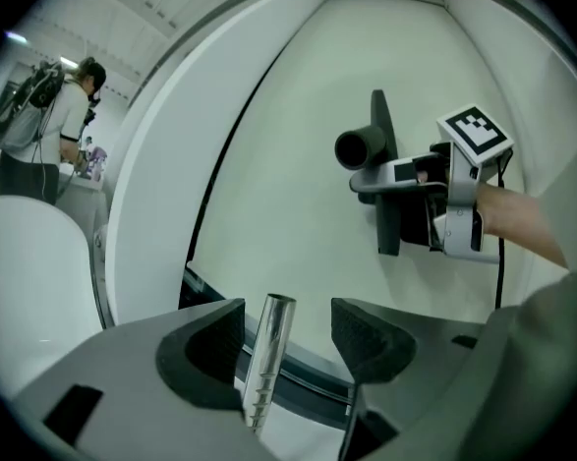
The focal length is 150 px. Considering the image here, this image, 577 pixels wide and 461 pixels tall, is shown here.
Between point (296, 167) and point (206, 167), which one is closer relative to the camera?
point (296, 167)

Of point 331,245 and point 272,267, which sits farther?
point 272,267

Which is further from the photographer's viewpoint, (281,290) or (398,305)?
(281,290)

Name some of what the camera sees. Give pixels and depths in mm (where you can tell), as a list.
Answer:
- white curved wall (298,175): 258 mm
- nozzle (368,146)
- silver wand tube (265,361)
- person (65,126)

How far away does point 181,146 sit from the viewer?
0.874 feet

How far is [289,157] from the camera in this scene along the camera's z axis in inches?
10.56

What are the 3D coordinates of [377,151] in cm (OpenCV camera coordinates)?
(9.3, -8.1, 13.0)

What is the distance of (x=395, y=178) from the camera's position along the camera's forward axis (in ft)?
0.432

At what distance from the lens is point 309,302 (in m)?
0.230

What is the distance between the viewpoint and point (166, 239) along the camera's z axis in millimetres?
306

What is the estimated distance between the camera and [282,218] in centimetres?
26.3

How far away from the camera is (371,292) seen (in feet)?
0.644

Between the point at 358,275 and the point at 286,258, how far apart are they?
120 millimetres

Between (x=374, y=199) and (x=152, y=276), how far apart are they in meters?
0.493

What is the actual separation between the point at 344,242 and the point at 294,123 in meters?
0.261

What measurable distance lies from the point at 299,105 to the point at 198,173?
0.956ft

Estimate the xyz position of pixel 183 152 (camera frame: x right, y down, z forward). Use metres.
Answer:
(-0.242, -0.178, 0.276)

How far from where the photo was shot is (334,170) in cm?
23.4
